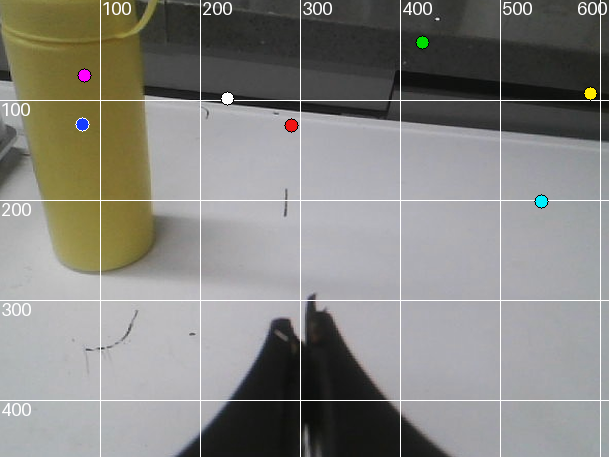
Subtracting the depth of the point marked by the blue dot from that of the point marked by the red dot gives 9.8 in.
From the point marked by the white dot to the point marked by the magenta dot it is 11.8 in.
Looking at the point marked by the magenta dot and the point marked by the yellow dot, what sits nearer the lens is the point marked by the magenta dot.
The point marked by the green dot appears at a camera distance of 18.8 in.
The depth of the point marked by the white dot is 20.7 in.
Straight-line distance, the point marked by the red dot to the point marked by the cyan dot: 9.3 in.
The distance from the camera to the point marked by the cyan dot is 17.3 in.
